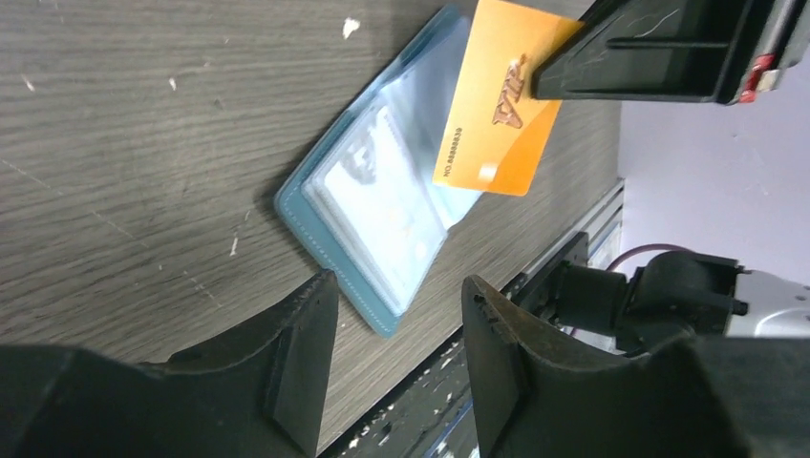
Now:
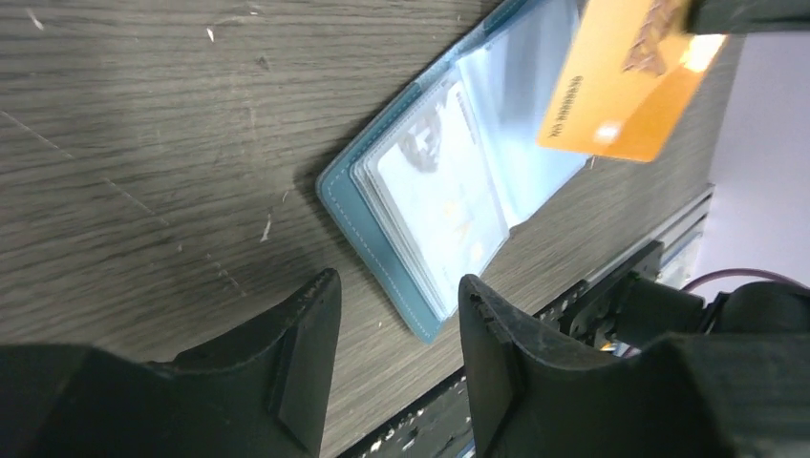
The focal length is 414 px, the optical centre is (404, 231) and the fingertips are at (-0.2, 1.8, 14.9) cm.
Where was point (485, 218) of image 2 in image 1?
[424, 220]
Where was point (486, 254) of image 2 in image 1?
[429, 254]
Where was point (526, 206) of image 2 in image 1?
[459, 208]
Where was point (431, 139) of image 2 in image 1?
[367, 156]
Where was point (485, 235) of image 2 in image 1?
[426, 236]
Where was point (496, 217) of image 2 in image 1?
[433, 219]
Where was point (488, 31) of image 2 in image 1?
[404, 63]
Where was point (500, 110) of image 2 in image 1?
[421, 129]
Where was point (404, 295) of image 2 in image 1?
[362, 296]
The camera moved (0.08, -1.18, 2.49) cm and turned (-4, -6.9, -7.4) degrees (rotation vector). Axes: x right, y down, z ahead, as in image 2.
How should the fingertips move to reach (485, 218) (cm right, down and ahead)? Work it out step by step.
Match in image 1: (424, 220)
Lens distortion: small
Without the rotation = (424, 220) rotated by (4, 6.9, 7.4) degrees = (478, 197)
Shift in y = 197 − 218 = -21 px
Pixels from centre = 197 − 231 = -34 px
Depth = (focal length × move down − pixels from centre × move ahead) / shift = (414 × (-1.18) − (-34) × 2.49) / (-21) = (-488.52 − (-84.66)) / (-21) = -403.86 / (-21) = 19.2 cm
Right of the camera = (x − centre x) × depth / focal length = (485 − 404) × 19.2 / 414 = 3.8 cm
Down from the camera = (y − centre y) × depth / focal length = (218 − 231) × 19.2 / 414 = -0.6 cm
Offset = (right, down, depth) − fingertips = (3.8, -0.6, 19.2) − (-0.2, 1.8, 14.9) = (4.0, -2.4, 4.3) cm
Is that point where the fingertips would close? no
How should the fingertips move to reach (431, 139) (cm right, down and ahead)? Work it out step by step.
Match in image 1: (367, 156)
Lens distortion: small
Without the rotation = (367, 156) rotated by (4, 6.9, 7.4) degrees = (429, 125)
Shift in y = 125 − 139 = -14 px
Pixels from centre = 125 − 231 = -106 px
Depth = (focal length × move down − pixels from centre × move ahead) / shift = (414 × (-1.18) − (-106) × 2.49) / (-14) = (-488.52 − (-263.94)) / (-14) = -224.58 / (-14) = 16.0 cm
Right of the camera = (x − centre x) × depth / focal length = (431 − 404) × 16.0 / 414 = 1.0 cm
Down from the camera = (y − centre y) × depth / focal length = (139 − 231) × 16.0 / 414 = -3.6 cm
Offset = (right, down, depth) − fingertips = (1.0, -3.6, 16.0) − (-0.2, 1.8, 14.9) = (1.2, -5.4, 1.1) cm
Is that point where the fingertips would close? no
